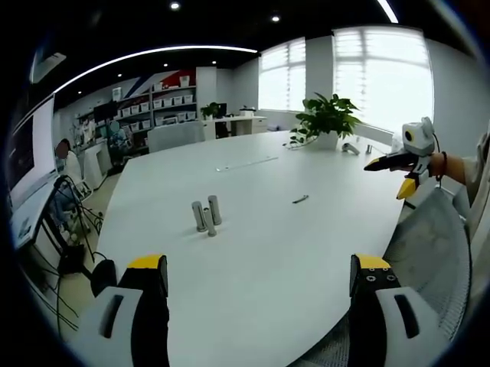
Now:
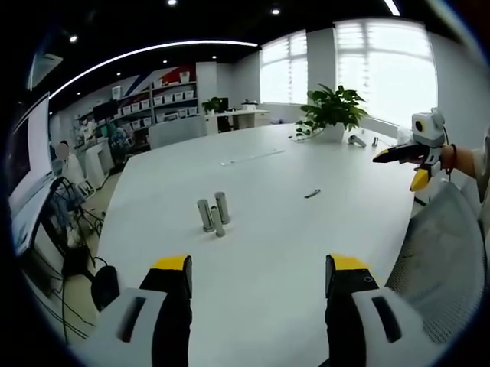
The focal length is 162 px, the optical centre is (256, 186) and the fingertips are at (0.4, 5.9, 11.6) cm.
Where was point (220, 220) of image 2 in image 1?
[212, 221]
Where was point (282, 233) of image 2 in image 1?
[271, 235]
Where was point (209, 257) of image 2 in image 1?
[201, 255]
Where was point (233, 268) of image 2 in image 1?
[223, 265]
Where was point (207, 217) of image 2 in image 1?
[200, 218]
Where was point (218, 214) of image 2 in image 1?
[210, 215]
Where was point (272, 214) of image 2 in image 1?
[262, 217]
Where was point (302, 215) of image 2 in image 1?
[292, 219]
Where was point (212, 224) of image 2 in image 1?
[205, 224]
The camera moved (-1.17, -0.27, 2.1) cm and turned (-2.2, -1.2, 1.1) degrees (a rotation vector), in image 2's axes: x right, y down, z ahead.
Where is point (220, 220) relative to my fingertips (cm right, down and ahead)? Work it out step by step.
In image 1: (212, 221)
Lens distortion: small
Without the rotation = (212, 221) rotated by (2.2, 1.2, -1.1) degrees = (217, 215)
Shift in y = 215 − 220 = -5 px, too small to triangulate
Depth by eye ≈ 27.8 cm
Right of the camera ≈ -6.3 cm
Down from the camera ≈ 6.1 cm
Offset = (right, down, depth) − fingertips = (-6.3, 6.1, 27.8) − (0.4, 5.9, 11.6) = (-6.7, 0.2, 16.2) cm
If I closed now, would that point be between the fingertips? no
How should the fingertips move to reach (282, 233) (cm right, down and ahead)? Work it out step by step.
In image 1: (271, 235)
Lens distortion: small
Without the rotation = (271, 235) rotated by (2.2, 1.2, -1.1) degrees = (275, 228)
Shift in x = 275 − 282 = -7 px, too small to triangulate
Depth by eye ≈ 29.1 cm
Right of the camera ≈ 4.8 cm
Down from the camera ≈ 8.8 cm
Offset = (right, down, depth) − fingertips = (4.8, 8.8, 29.1) − (0.4, 5.9, 11.6) = (4.4, 2.9, 17.5) cm
If I closed now, would that point be between the fingertips? no
